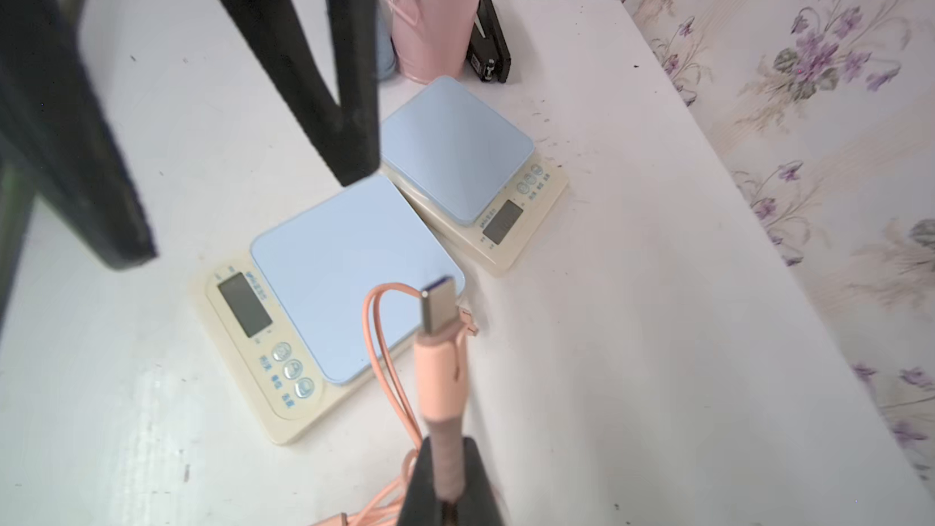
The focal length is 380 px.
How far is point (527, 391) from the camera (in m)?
0.310
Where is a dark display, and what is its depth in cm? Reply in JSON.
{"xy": [238, 295], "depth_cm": 28.2}
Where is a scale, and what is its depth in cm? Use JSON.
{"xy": [280, 300], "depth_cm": 27.5}
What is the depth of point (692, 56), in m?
0.523
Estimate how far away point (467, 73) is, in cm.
47.0
